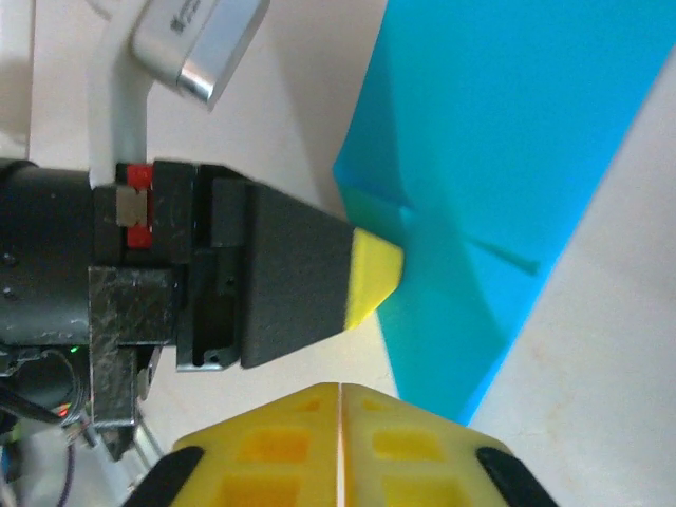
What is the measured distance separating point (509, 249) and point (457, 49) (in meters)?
0.072

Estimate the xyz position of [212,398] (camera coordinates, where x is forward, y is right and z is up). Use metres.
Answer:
(0.275, -0.082, -0.097)

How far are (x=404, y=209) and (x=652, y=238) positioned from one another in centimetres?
8.0

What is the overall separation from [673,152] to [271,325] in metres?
0.122

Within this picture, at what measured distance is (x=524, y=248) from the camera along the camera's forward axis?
0.136 metres

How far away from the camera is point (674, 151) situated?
109 mm

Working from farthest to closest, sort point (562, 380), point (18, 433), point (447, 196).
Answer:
point (18, 433) > point (447, 196) > point (562, 380)

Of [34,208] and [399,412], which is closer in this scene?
[399,412]

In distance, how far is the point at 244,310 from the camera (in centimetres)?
12.6

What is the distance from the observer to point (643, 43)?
11.1 centimetres

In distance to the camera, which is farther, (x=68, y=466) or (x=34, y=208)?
(x=68, y=466)

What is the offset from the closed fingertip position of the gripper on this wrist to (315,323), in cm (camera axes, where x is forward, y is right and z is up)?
(4.1, -0.8, 1.1)

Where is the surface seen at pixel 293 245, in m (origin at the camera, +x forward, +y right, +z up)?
(0.125, -0.013, 0.002)

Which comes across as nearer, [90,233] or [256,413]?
[256,413]

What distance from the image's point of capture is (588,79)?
0.120 metres

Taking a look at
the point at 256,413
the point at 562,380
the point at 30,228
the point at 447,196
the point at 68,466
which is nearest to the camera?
the point at 256,413

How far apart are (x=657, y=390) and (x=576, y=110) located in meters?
0.084

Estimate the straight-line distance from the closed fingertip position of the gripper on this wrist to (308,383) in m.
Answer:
0.123

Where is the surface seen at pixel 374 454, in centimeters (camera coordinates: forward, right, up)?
(6.3, 0.6, -3.1)

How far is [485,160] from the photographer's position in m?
0.142

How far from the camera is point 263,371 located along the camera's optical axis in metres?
0.236

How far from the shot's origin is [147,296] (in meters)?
0.096

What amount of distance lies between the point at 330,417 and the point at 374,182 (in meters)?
0.117

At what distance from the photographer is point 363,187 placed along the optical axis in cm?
17.7

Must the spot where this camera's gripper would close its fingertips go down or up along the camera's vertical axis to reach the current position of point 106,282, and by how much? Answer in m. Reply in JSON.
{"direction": "up", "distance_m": 0.027}

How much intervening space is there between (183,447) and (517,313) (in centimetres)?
11.4

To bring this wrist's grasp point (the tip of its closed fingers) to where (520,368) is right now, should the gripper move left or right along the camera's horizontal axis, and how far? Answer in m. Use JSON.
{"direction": "right", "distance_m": 0.061}
